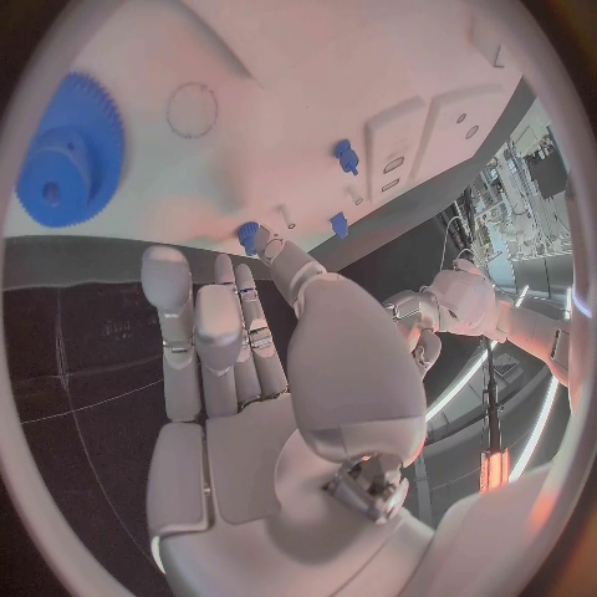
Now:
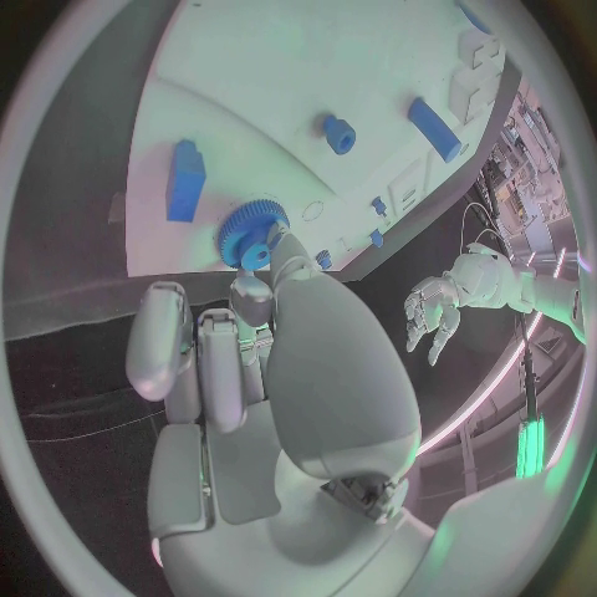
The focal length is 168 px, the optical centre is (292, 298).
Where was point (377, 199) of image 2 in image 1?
[345, 143]
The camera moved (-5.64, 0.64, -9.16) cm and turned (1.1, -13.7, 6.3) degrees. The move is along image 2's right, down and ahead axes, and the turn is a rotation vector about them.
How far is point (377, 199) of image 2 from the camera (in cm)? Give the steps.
In image 1: (345, 143)
Lens distortion: too large to triangulate
Depth ≈ 18.4 cm
